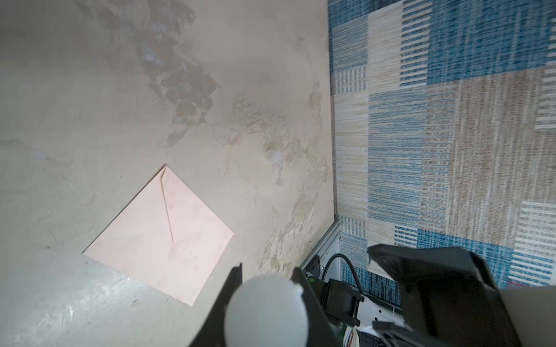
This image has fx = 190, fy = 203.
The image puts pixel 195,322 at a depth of 11.6 inches.
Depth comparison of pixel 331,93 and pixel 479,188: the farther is pixel 331,93.
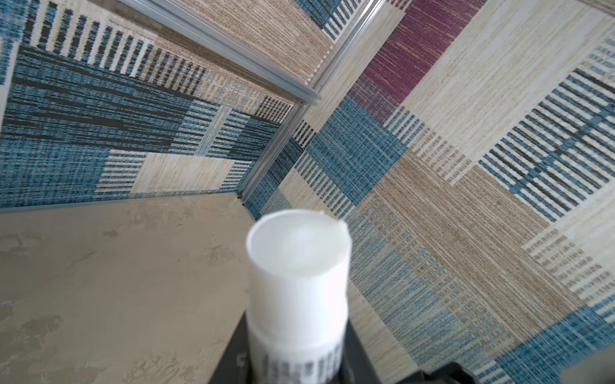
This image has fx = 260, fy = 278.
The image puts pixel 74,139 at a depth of 16.1 inches.
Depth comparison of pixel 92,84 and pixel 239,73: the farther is pixel 239,73.
